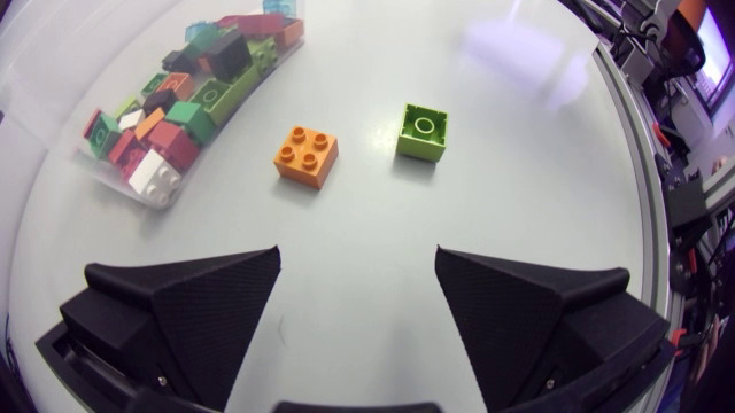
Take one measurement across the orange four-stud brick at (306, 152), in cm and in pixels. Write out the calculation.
Real size ≈ 3.5 cm
Edge pixels: (296, 181), (315, 130)
Apparent size = √((315 − 296)² + (181 − 130)²) = 54 px
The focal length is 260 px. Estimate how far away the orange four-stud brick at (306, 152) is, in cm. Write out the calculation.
Depth = focal length × real size / apparent size = 260 × 3.5 / 54 = 16.9 cm
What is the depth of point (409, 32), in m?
0.259
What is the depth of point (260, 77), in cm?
21.4
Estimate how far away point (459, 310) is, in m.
0.087
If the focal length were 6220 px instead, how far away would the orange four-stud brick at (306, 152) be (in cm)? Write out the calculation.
Depth = focal length × real size / apparent size = 6220 × 3.5 / 54 = 403.1 cm
